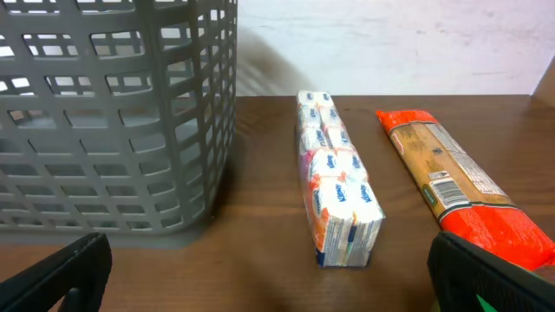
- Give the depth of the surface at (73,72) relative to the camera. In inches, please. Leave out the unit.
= 6.4
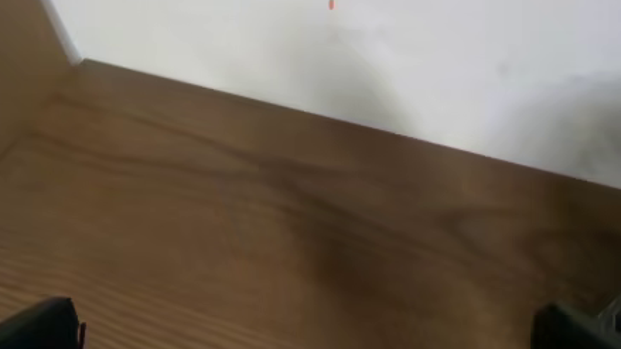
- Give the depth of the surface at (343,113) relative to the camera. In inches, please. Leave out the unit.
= 22.6
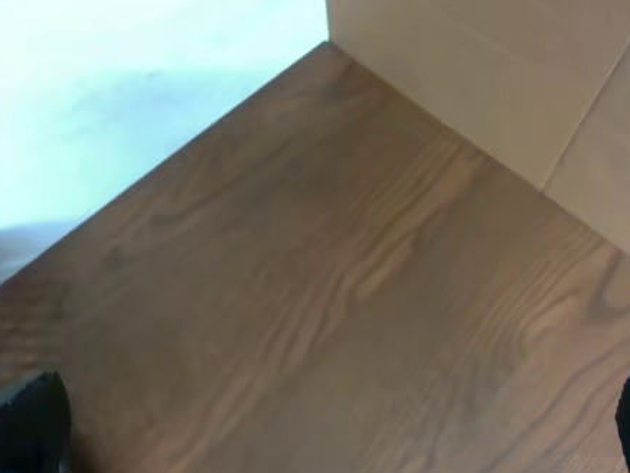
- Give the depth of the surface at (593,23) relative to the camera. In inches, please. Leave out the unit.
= 15.7
